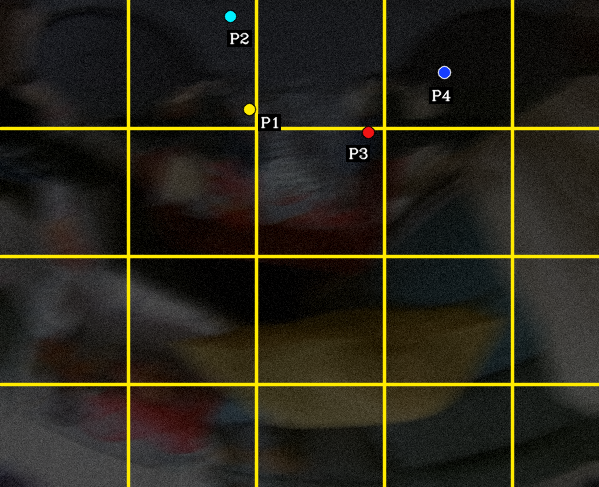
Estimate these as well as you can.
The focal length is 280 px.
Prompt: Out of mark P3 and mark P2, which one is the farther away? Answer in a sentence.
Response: I'd go with mark P3.

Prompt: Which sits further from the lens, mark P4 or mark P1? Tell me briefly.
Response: Farther: mark P1

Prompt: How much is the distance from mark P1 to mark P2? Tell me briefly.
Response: Around 10.7 centimetres, point to point.

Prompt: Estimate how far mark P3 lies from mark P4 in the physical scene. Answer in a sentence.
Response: The distance is about 5.0 centimetres.

